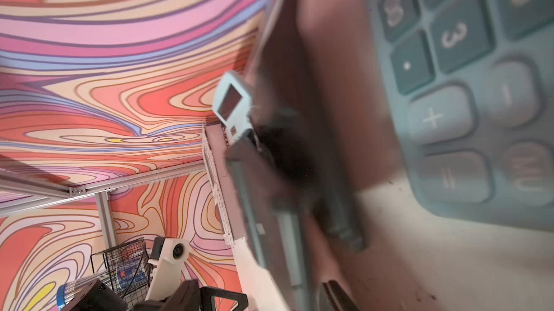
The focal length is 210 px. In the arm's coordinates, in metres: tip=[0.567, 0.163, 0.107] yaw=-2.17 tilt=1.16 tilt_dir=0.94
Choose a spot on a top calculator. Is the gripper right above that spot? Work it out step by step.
Top calculator: pixel (473, 48)
Going straight down, the gripper lands at: (397, 239)
Gap right in the picture ≈ 0.016 m
Gap up in the picture ≈ 0.092 m
Picture right, in the arm's axes = (cos(yaw), sin(yaw)) = (cos(-2.17), sin(-2.17)) = (-0.564, -0.826)
Picture up, in the arm's axes = (-sin(yaw), cos(yaw)) = (0.826, -0.564)
Move = gap right × picture right + gap up × picture up = 0.016 × (-0.564, -0.826) + 0.092 × (0.826, -0.564) = (0.067, -0.065) m
Goal = tip + move = (0.567, 0.163) + (0.067, -0.065) = (0.634, 0.098) m
Distance to move = √(0.067² + (-0.065)²) = 0.093 m
Lined up (within 0.02 m)? 0.093 ≥ 0.02, so no
